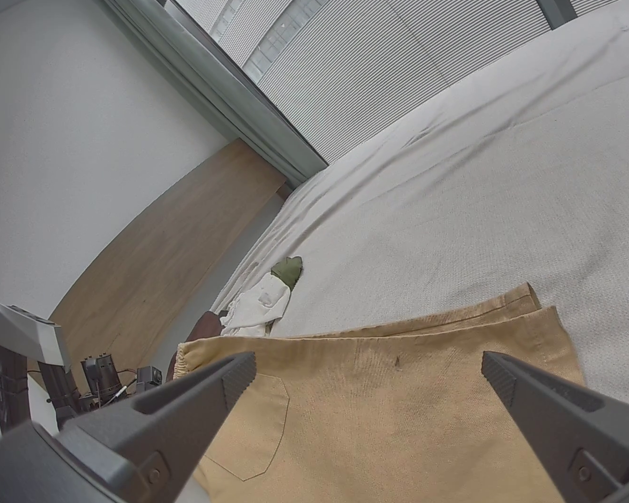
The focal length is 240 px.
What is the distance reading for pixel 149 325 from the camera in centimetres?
85.9

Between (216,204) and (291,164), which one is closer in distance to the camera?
(216,204)

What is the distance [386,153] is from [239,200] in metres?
0.848

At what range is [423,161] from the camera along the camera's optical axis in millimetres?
426

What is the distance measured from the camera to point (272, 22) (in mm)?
937

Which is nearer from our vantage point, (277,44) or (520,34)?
(520,34)

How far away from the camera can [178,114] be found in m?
1.236

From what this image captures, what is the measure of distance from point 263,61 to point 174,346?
140.5 centimetres

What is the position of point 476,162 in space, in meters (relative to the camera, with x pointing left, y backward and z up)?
(-0.235, -0.293, 0.130)

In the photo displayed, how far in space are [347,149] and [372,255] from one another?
1.069m

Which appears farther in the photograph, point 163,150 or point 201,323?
point 163,150

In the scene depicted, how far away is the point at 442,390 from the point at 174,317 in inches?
40.14

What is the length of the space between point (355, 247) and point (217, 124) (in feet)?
4.426

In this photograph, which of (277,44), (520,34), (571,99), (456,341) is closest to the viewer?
(456,341)

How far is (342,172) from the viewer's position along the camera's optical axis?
90.4 cm

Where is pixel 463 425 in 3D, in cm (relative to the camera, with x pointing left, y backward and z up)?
(-9.2, -12.5, -12.0)

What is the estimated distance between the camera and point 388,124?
106.8 cm

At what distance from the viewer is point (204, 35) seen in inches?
42.97

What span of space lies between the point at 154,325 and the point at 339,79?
4.360 ft

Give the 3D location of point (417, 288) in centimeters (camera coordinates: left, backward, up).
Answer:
(-10.8, -24.6, -4.1)

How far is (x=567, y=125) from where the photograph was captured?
0.180 meters

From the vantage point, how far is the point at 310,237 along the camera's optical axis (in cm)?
63.2

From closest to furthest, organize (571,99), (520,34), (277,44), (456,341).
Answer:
1. (456,341)
2. (571,99)
3. (520,34)
4. (277,44)
